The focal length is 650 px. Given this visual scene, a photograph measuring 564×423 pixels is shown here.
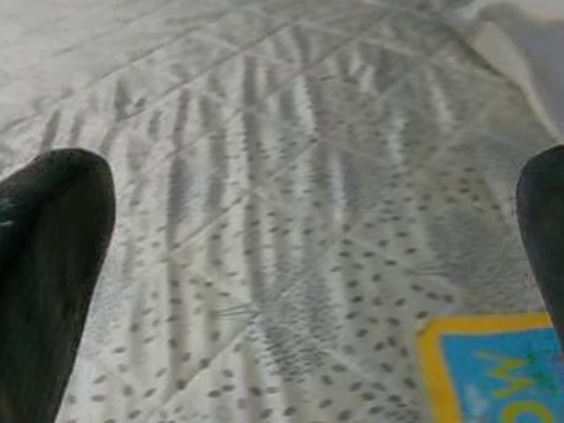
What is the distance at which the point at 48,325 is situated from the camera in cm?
7.9

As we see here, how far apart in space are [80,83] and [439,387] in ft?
1.775

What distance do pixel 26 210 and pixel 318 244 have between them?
45.8 centimetres

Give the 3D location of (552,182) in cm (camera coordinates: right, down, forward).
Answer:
(3.9, -0.4, 9.2)

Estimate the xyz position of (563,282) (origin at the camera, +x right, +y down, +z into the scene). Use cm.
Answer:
(3.9, 1.0, 9.0)

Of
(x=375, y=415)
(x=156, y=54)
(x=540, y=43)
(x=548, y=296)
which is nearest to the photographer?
(x=548, y=296)

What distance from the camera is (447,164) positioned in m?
0.584

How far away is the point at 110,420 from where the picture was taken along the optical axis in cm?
43.3

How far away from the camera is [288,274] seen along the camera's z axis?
1.663ft

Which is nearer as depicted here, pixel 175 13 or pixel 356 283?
pixel 356 283

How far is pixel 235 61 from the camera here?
29.68 inches

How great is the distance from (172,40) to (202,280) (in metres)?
0.409

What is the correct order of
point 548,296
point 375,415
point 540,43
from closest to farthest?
point 548,296
point 375,415
point 540,43

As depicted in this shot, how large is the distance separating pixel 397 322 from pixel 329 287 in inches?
2.28

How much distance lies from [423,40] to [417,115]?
6.03 inches

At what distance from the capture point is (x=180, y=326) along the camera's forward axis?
1.580 feet

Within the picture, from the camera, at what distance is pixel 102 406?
1.446 feet

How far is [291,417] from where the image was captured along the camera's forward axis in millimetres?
422

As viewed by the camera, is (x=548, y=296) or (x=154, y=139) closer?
(x=548, y=296)

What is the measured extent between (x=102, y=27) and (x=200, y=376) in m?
0.578

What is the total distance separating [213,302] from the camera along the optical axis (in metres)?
0.495

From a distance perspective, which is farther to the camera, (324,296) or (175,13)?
(175,13)

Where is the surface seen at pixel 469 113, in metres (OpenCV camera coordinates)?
(0.187, -0.097, 0.638)
